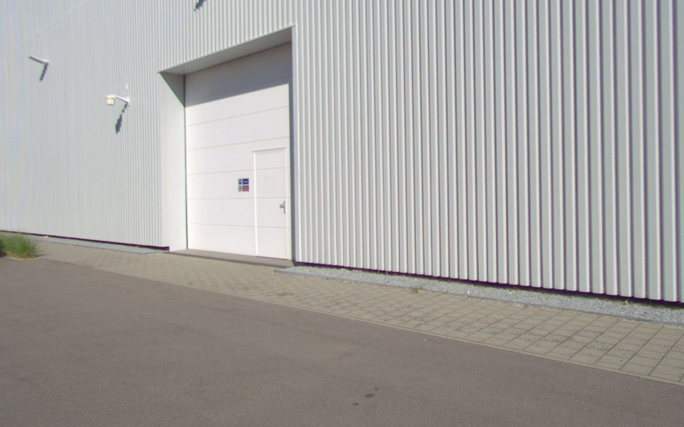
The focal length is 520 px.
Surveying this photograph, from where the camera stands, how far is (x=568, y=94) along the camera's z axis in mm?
6113

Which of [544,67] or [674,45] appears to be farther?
[544,67]

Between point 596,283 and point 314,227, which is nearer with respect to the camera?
point 596,283

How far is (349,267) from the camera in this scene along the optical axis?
8.86 m

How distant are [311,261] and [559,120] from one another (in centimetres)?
483

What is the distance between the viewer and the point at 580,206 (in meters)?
6.09

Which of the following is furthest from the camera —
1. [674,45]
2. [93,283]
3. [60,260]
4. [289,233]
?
[60,260]

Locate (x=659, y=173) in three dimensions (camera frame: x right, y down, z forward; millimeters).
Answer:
(3404, -415, 5473)

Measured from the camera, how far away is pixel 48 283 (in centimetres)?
937

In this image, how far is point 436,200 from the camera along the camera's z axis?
748 centimetres

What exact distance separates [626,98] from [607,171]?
813mm

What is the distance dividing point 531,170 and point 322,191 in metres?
3.77

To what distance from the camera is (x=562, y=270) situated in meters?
6.23

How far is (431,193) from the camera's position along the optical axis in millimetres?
7526

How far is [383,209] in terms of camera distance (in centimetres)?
815

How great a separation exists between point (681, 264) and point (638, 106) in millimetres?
1698

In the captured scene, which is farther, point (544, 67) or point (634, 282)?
point (544, 67)

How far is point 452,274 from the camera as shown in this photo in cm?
735

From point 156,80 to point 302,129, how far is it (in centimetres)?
556

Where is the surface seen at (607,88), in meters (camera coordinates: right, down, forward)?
(3.05, -1.40, 5.86)

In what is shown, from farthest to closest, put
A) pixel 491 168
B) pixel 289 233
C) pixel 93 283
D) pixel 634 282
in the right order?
pixel 289 233
pixel 93 283
pixel 491 168
pixel 634 282

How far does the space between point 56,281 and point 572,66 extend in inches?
355

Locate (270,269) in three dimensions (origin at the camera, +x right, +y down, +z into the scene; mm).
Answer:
(-1329, 1001, 9890)
